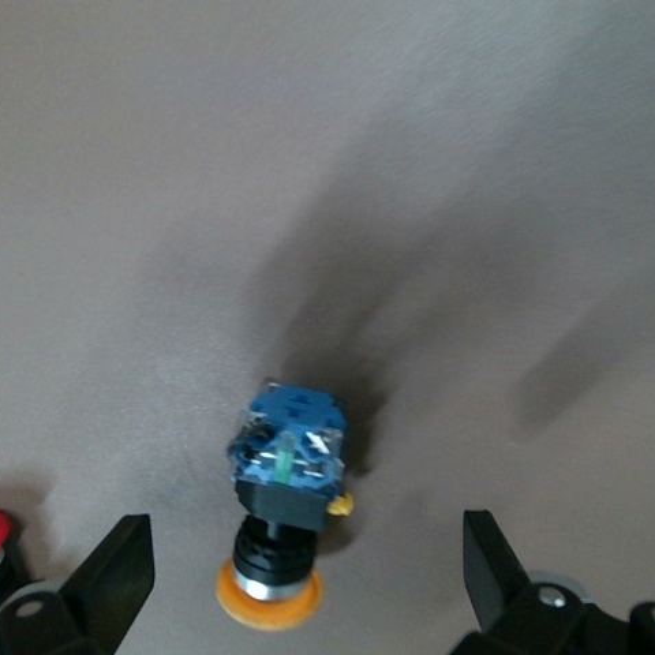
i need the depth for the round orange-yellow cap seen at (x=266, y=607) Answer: 179 mm
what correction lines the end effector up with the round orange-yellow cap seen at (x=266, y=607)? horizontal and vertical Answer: 15 mm to the left, 36 mm down
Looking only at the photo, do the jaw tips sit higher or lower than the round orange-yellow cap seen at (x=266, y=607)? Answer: higher
